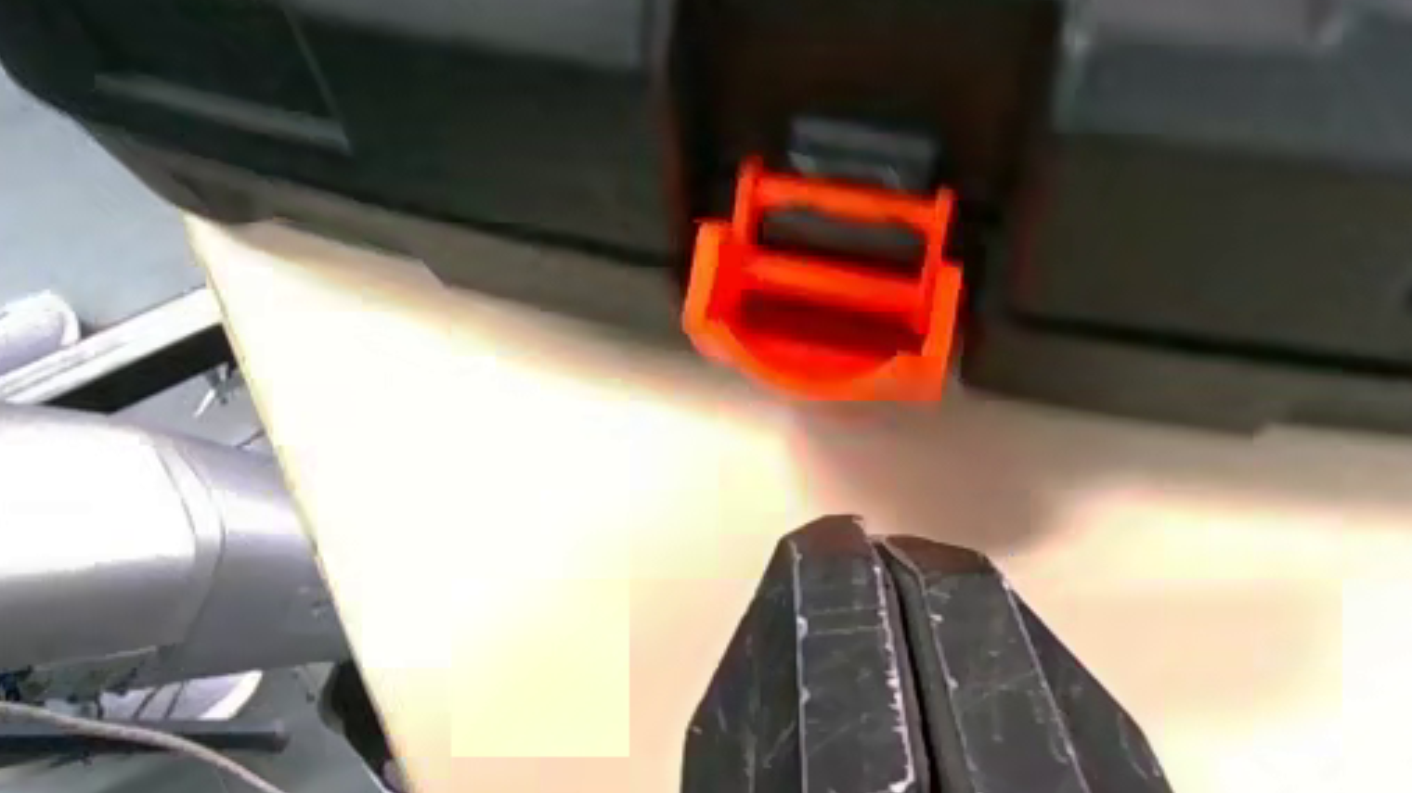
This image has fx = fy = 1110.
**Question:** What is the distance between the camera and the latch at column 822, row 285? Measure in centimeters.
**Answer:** Roughly 12.0cm.

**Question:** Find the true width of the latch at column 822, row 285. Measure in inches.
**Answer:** I'd estimate 1.1in.

